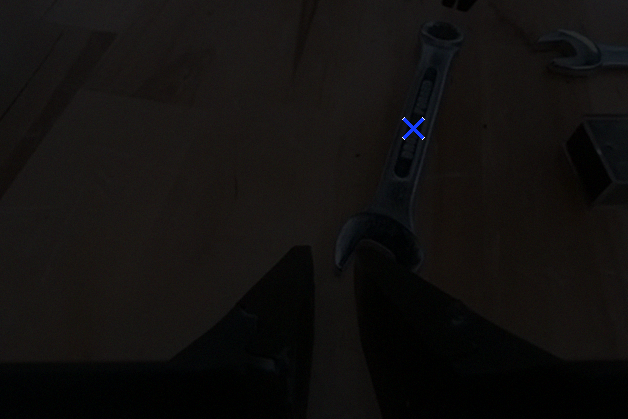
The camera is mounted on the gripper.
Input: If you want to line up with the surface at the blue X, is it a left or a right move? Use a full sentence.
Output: With the gripper as reference, the surface at the blue X sits to the right.
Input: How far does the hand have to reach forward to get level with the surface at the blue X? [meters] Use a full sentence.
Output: The remaining forward travel before the fingers are even with the surface at the blue X is 0.047 meters.
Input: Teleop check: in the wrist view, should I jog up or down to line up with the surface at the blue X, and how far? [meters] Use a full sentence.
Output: According to the wrist camera, the surface at the blue X sits relative to the claw's center line at 0.024 meters up.
